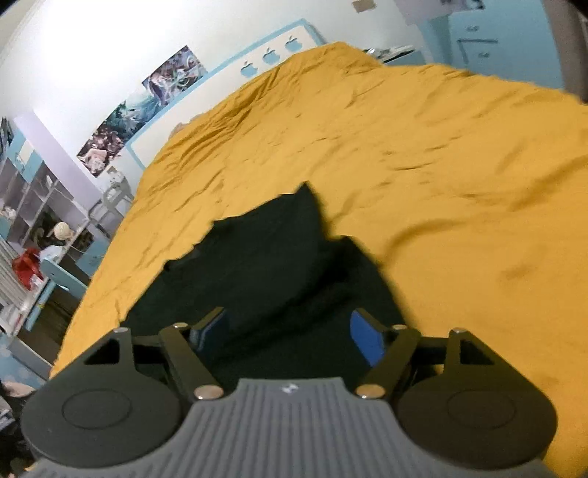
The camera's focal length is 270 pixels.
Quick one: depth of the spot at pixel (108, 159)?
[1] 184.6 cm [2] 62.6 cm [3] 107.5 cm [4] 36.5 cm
1
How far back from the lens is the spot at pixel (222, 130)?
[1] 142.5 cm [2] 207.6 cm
1
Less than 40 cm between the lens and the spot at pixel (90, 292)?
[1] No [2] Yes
1
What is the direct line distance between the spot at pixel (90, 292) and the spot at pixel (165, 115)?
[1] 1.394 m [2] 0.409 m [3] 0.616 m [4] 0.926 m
1
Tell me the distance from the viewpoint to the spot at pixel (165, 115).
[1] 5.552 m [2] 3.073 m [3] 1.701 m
3
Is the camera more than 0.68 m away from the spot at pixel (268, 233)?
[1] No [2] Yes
1
